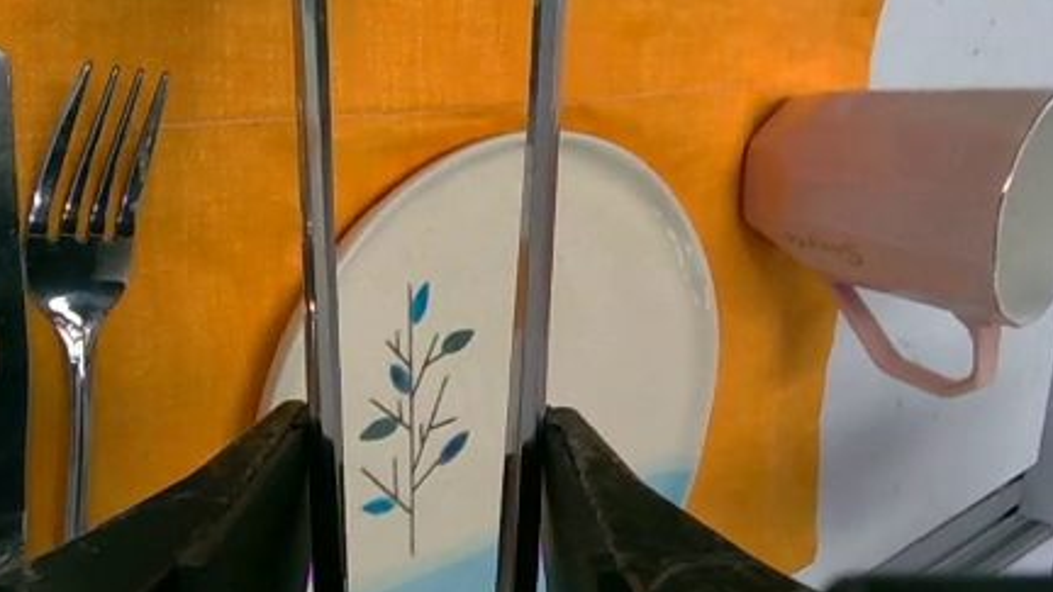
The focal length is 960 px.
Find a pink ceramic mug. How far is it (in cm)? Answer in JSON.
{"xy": [937, 198], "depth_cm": 32.5}
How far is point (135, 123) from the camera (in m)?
0.232
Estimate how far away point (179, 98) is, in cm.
23.8
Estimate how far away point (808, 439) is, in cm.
46.9
